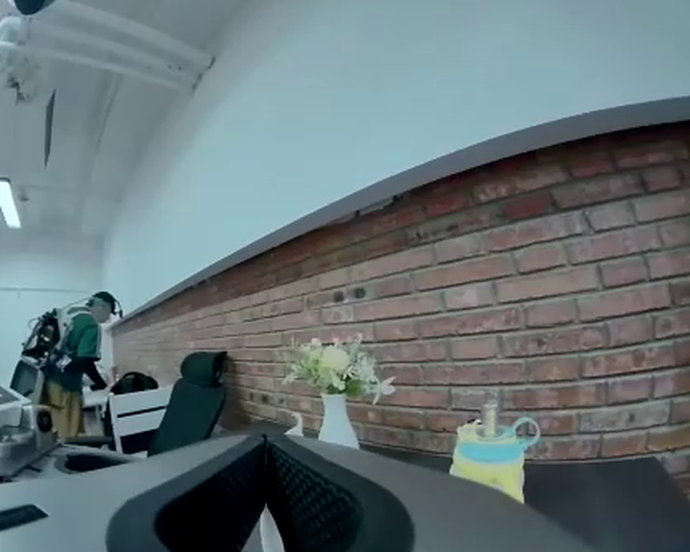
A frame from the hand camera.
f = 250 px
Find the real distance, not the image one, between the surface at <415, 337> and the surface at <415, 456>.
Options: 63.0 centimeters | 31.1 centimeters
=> 31.1 centimeters
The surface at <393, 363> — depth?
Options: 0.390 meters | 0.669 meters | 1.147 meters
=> 0.669 meters
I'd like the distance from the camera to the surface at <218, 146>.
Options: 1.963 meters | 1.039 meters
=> 1.039 meters
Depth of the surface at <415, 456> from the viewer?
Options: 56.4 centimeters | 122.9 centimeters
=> 56.4 centimeters
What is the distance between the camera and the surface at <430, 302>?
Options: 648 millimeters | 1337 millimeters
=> 648 millimeters
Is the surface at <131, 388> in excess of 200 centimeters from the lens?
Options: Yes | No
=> No
